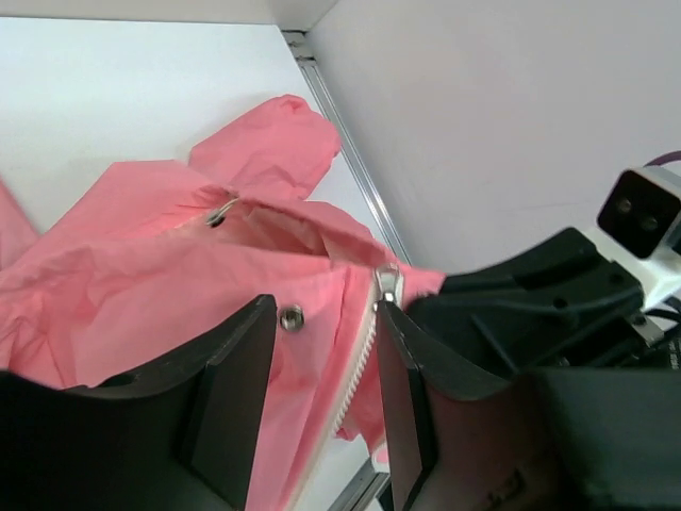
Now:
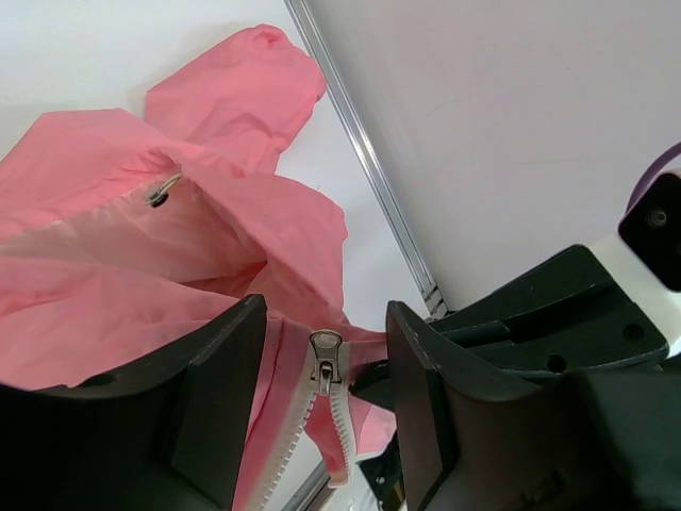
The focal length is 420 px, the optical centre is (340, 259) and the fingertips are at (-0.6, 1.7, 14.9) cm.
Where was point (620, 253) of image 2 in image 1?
[601, 237]
